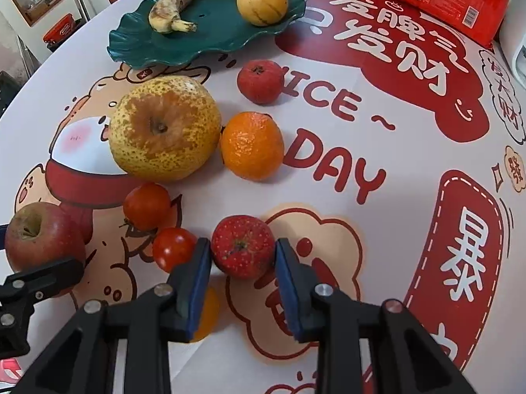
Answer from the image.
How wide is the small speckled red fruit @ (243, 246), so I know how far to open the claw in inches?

1.2 in

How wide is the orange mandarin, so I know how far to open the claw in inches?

1.5 in

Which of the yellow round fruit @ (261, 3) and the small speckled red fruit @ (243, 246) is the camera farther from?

The yellow round fruit

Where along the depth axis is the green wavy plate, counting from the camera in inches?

8.7 in

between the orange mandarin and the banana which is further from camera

The banana

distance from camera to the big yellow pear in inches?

4.8 in

